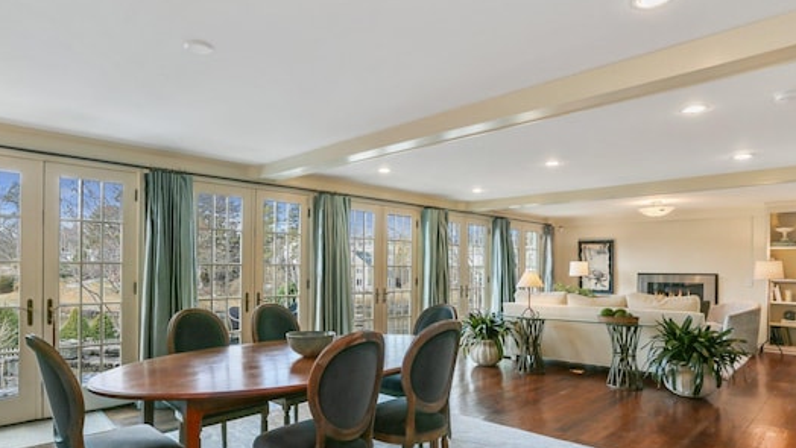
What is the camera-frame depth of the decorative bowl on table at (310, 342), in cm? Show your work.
Opposite edges: (285, 336), (335, 336)
True size parallel to the image plane: about 30.3 cm
Size in the image = 335 - 285 = 50 px
Focal length: about 480 px
Depth = focal length * true size / size in the image = 480 * 30.3 / 50 = 290.9 cm
